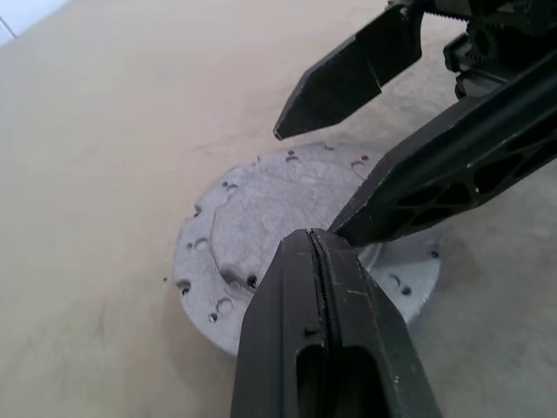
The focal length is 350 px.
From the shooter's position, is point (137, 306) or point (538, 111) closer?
point (538, 111)

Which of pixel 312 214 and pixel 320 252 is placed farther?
pixel 312 214

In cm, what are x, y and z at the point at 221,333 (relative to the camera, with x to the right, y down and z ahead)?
(-1.7, 3.7, 10.4)

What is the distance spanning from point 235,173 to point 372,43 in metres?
0.080

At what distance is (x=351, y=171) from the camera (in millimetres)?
135

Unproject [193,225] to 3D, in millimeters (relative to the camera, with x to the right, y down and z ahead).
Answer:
(-34, 6, 136)

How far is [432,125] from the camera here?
8.7 centimetres

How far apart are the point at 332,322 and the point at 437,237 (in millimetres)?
68

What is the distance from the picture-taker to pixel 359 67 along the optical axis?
0.145 metres

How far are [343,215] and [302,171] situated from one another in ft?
0.135

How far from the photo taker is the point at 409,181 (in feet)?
0.284

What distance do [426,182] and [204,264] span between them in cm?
7.7

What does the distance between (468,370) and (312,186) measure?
8.0cm

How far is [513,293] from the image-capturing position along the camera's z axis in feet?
0.385

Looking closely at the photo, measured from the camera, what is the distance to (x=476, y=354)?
0.108m

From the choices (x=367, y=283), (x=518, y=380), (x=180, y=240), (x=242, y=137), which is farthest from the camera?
(x=242, y=137)

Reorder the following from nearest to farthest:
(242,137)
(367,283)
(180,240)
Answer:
(367,283)
(180,240)
(242,137)

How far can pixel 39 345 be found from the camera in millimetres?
148

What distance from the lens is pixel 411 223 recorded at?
0.095 m

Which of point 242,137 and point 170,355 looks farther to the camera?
point 242,137

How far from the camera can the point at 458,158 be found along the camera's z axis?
8.3 centimetres

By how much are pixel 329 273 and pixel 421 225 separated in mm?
42

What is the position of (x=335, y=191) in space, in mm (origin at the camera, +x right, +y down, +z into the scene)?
(21, -8, 128)
